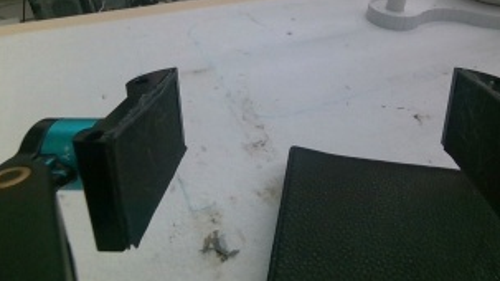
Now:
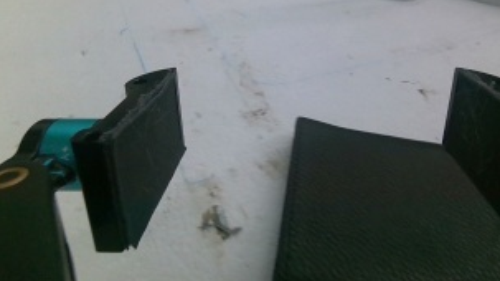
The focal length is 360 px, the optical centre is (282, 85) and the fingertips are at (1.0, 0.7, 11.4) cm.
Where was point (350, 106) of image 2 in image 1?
[346, 134]
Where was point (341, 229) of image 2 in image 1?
[327, 248]
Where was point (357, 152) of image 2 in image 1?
[346, 177]
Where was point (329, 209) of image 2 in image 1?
[316, 229]
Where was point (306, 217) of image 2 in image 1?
[294, 237]
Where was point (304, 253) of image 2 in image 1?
[291, 271]
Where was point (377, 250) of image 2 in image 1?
[359, 267]
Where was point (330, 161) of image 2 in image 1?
[320, 185]
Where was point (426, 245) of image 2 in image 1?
[408, 262]
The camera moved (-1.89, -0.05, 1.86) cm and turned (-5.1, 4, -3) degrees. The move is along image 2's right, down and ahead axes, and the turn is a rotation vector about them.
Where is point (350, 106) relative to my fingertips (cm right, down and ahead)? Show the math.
Match in image 1: (346, 134)
Lens distortion: small
With the camera's turn undone = (346, 134) rotated by (5.1, -4, 3) degrees = (318, 104)
Shift in x = 318 - 350 = -32 px
Pixels from centre = 318 - 282 = 36 px
Depth = (focal length · move right - pixels from centre · move ahead) / shift = (360 · (-1.89) - 36 · 1.86) / (-32) = (-680.4 - 66.96) / (-32) = -747.36 / (-32) = 23.4 cm
Right of the camera = (x - centre x) · depth / focal length = (350 - 282) · 23.4 / 360 = 4.4 cm
Down from the camera = (y - centre y) · depth / focal length = (106 - 85) · 23.4 / 360 = 1.4 cm
Offset = (right, down, depth) - fingertips = (4.4, 1.4, 23.4) - (1.0, 0.7, 11.4) = (3.4, 0.7, 12.0) cm
Between the fingers? no
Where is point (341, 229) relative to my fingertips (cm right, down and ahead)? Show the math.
Match in image 1: (327, 248)
Lens distortion: small
With the camera's turn undone = (327, 248) rotated by (5.1, -4, 3) degrees = (293, 211)
Shift in x = 293 - 341 = -48 px
Pixels from centre = 293 - 282 = 11 px
Depth = (focal length · move right - pixels from centre · move ahead) / shift = (360 · (-1.89) - 11 · 1.86) / (-48) = (-680.4 - 20.46) / (-48) = -700.86 / (-48) = 14.6 cm
Right of the camera = (x - centre x) · depth / focal length = (341 - 282) · 14.6 / 360 = 2.4 cm
Down from the camera = (y - centre y) · depth / focal length = (229 - 85) · 14.6 / 360 = 5.8 cm
Offset = (right, down, depth) - fingertips = (2.4, 5.8, 14.6) - (1.0, 0.7, 11.4) = (1.4, 5.1, 3.2) cm
Between the fingers? no
